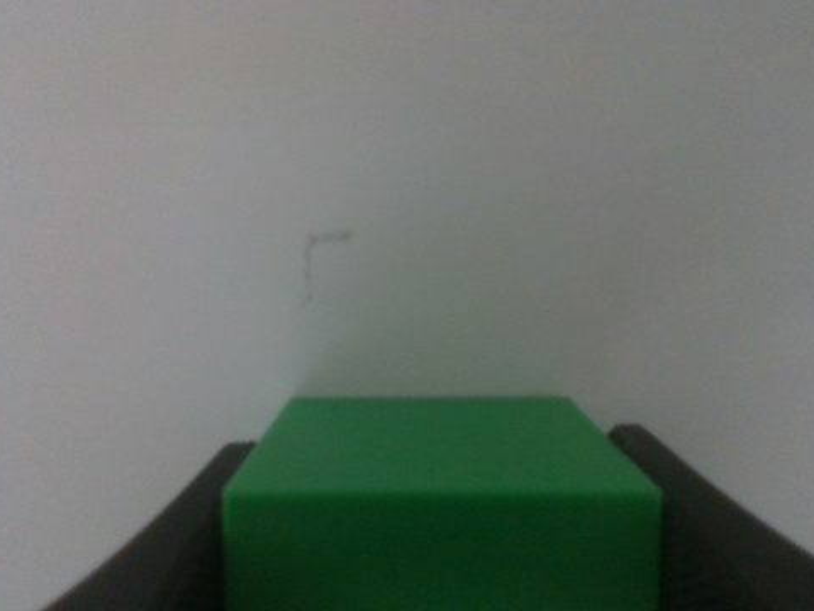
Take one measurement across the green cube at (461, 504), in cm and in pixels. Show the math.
Real size ≈ 5.4 cm
Opposite edges: (223, 504), (660, 504)
Size in pixels = 660 − 223 = 437 px
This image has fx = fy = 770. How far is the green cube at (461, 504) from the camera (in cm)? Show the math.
Depth = focal length × real size / size in pixels = 770 × 5.4 / 437 = 9.5 cm
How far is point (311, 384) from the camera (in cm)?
13.6
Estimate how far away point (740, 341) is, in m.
0.14
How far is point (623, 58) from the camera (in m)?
0.13
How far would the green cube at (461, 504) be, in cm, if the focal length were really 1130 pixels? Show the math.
Depth = focal length × real size / size in pixels = 1130 × 5.4 / 437 = 14.0 cm
